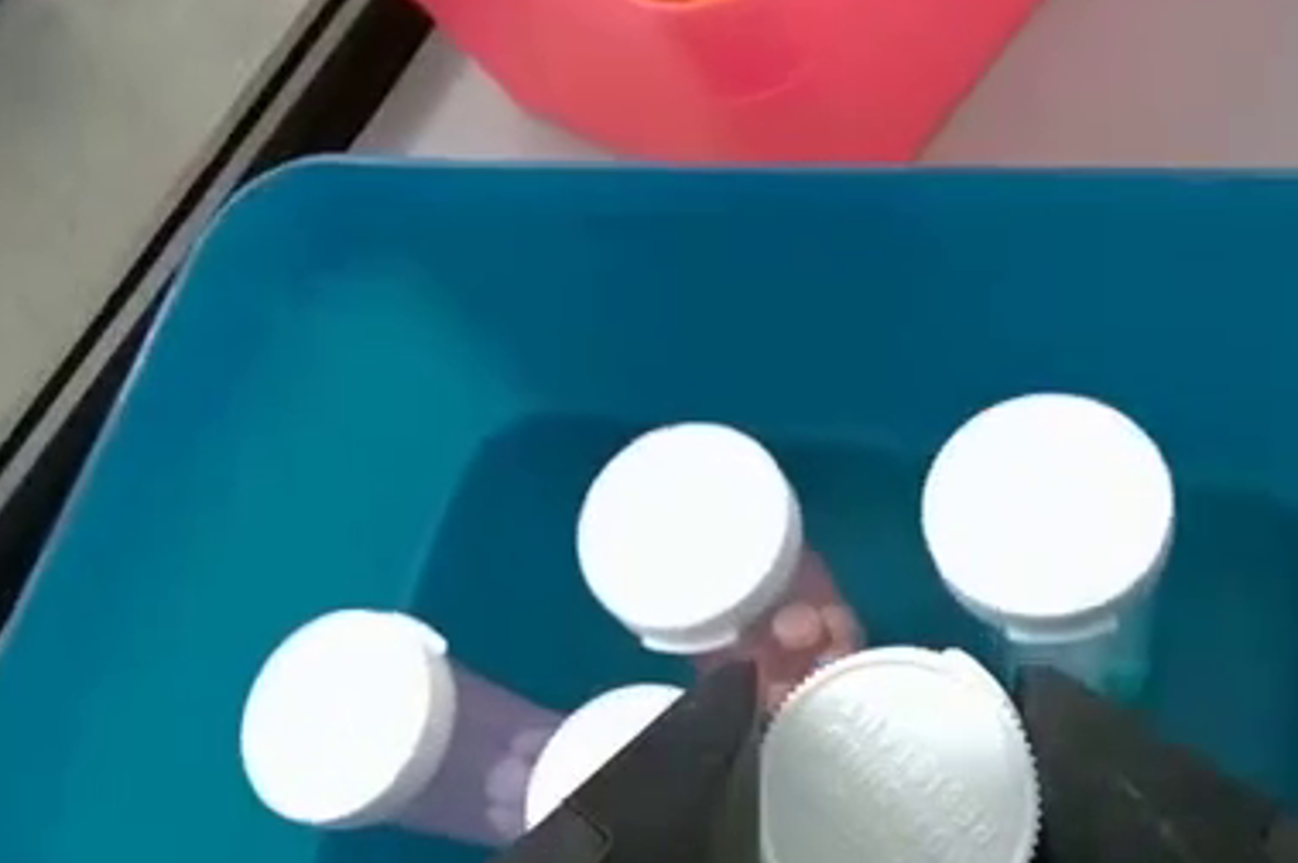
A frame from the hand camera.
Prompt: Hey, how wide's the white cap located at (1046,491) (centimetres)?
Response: 2.7 centimetres.

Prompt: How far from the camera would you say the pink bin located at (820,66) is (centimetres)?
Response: 17.6 centimetres.

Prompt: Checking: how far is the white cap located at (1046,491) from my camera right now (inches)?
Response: 4.7 inches.

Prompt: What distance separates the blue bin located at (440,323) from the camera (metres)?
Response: 0.199 metres.

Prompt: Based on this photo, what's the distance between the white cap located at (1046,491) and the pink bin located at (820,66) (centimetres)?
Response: 9.2 centimetres.

